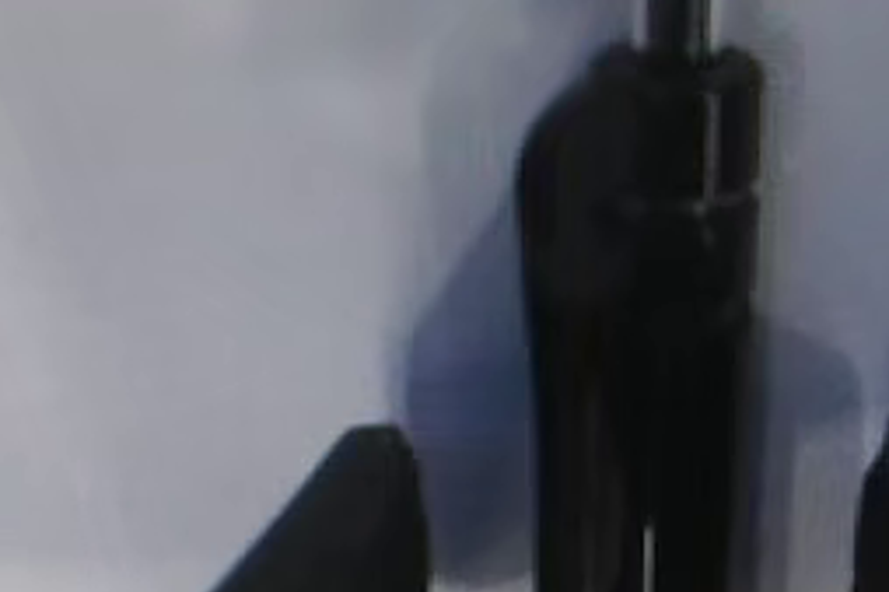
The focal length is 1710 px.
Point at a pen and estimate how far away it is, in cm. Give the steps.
Position in the image: (642, 169)
Edge pixels: (535, 464), (752, 471)
Span in the image = √((752 − 535)² + (471 − 464)²) = 217 px
Real span ≈ 1.5 cm
Depth = focal length × real span ÷ span in the image = 1710 × 1.5 ÷ 217 = 11.8 cm
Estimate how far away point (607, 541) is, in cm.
11.5
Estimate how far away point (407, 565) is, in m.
0.108
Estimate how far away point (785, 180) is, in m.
0.115
